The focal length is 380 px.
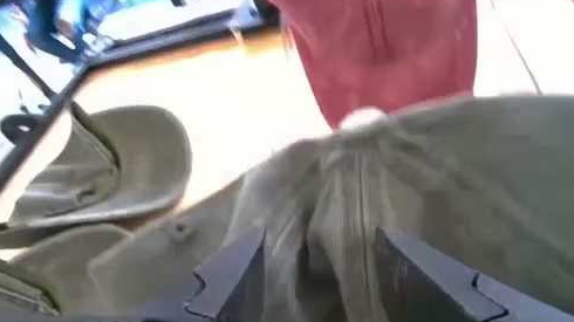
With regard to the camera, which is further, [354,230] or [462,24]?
[462,24]

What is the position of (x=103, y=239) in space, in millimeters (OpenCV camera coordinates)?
(-167, 72, 337)

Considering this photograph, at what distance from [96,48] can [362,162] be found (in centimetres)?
74.1

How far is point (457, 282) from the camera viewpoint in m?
0.07

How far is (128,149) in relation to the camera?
17.00 inches

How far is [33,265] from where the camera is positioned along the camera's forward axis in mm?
326

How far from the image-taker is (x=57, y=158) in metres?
0.47

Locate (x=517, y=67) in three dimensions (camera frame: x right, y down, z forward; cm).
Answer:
(22.5, -9.1, 37.8)

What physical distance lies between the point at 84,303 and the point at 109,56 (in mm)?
508

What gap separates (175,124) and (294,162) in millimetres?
305

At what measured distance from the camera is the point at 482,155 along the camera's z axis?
129 millimetres

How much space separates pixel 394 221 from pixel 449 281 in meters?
0.06

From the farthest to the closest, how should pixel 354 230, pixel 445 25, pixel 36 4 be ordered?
1. pixel 36 4
2. pixel 445 25
3. pixel 354 230

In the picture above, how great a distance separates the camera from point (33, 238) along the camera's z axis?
34.5cm

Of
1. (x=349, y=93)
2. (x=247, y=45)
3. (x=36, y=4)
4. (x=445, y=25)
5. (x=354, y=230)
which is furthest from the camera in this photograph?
(x=36, y=4)

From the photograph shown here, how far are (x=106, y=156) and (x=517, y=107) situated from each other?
1.382ft

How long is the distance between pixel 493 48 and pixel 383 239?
1.291ft

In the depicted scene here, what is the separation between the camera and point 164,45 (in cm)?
64.7

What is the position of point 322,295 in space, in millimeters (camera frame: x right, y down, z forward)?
(12, 47, 131)

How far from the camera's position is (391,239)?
0.304 feet

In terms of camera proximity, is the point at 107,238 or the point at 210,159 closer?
the point at 107,238

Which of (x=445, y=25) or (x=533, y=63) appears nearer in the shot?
(x=445, y=25)

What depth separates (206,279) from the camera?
0.236ft
